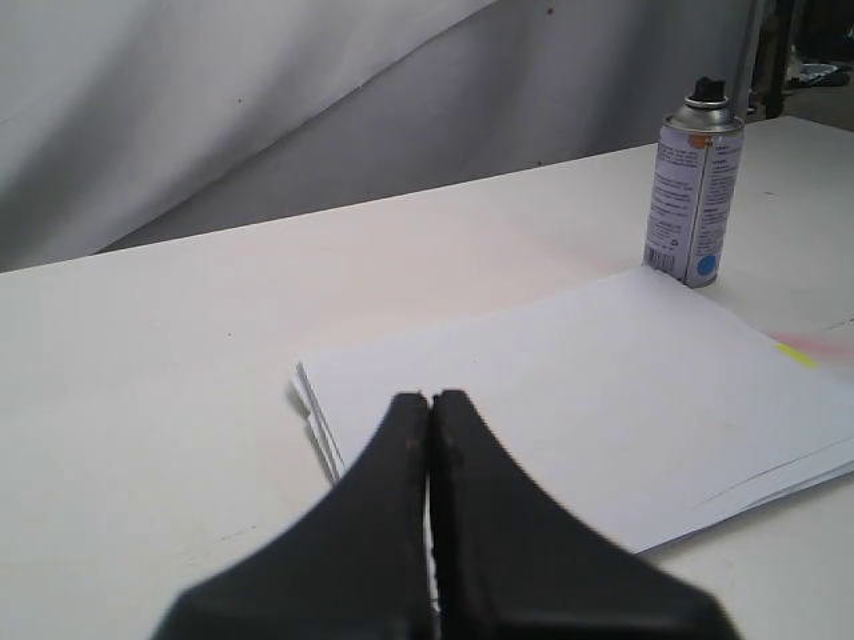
- Which is closer to your fingertips, the spray can or the paper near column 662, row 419?
= paper
